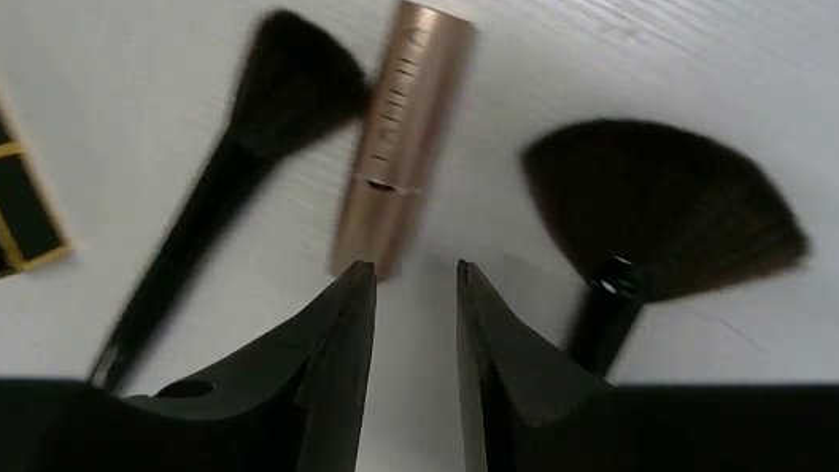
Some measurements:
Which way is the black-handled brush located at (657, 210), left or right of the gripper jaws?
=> Right.
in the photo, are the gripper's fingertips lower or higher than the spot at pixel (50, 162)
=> Lower.
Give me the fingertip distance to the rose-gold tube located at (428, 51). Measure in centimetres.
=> Around 5.7 cm.
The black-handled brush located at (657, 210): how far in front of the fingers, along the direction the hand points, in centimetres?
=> Around 2.6 cm.
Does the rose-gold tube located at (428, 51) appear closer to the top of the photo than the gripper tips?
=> Yes.
